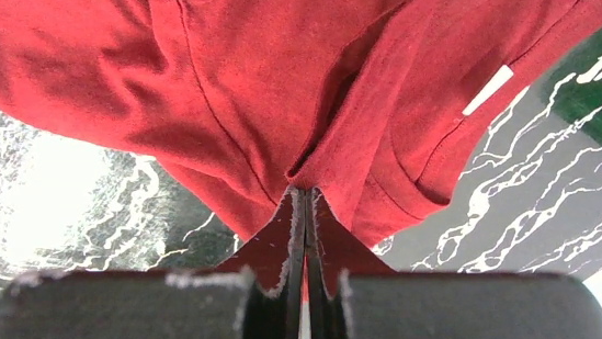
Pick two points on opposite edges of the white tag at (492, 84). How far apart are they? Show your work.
True span ≈ 3.4 cm
Edges: (463, 114), (510, 68)
Apparent span = √((510 − 463)² + (114 − 68)²) = 66 px
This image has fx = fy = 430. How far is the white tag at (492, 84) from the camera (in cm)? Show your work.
Depth = focal length × true span / apparent span = 430 × 3.4 / 66 = 22.2 cm
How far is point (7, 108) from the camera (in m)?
0.20
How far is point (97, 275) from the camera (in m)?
0.03
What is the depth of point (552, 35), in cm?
22.3
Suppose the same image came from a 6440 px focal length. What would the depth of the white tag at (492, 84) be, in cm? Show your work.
Depth = focal length × true span / apparent span = 6440 × 3.4 / 66 = 331.8 cm
